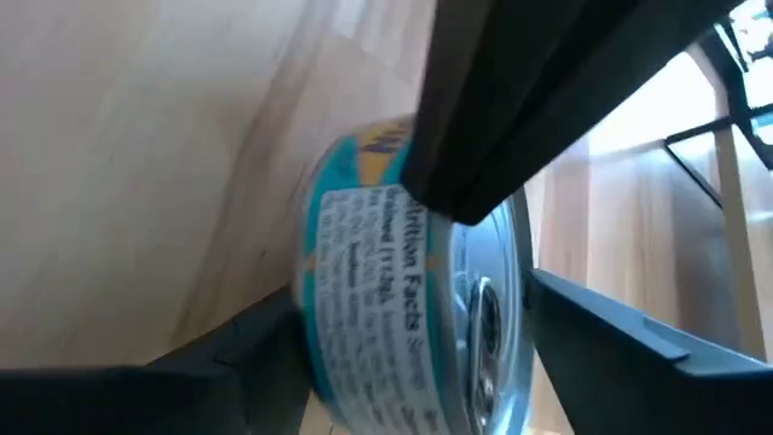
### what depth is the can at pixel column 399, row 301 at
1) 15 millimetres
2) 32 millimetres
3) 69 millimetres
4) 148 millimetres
3)

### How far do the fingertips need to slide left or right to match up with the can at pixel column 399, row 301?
10 millimetres left

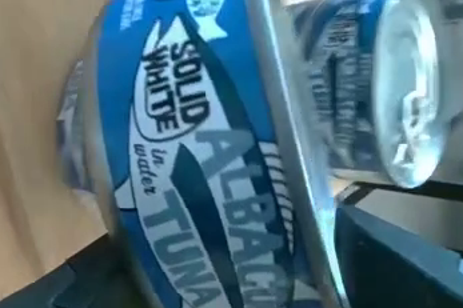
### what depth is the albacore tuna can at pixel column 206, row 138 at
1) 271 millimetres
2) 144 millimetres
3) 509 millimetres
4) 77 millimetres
4)

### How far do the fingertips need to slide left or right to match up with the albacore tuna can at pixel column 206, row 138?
12 millimetres left

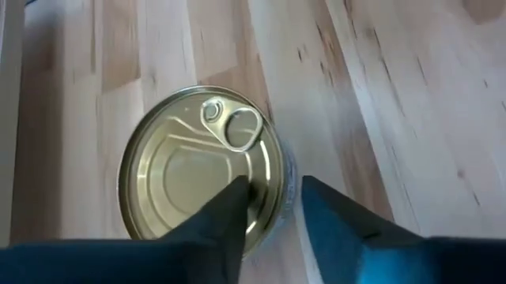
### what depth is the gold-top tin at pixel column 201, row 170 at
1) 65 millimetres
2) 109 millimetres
2)

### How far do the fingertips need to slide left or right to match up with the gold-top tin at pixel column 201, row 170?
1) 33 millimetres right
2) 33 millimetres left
2)

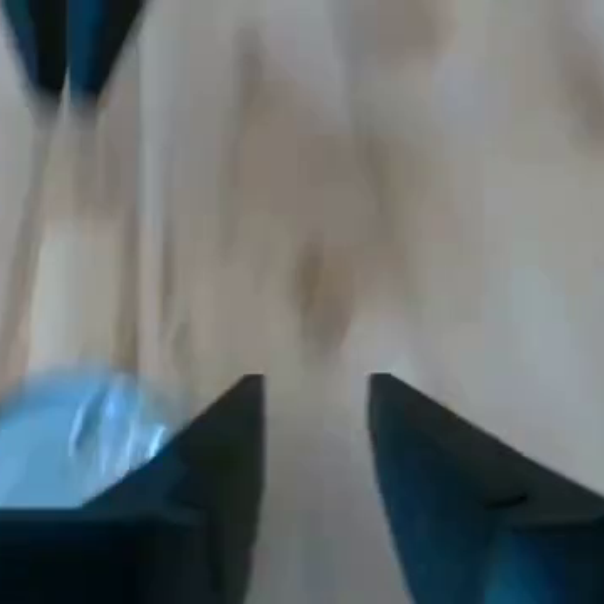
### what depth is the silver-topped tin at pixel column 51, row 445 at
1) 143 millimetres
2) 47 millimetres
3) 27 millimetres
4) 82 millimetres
1)

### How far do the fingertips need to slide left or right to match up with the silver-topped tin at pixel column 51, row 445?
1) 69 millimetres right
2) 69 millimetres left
2)

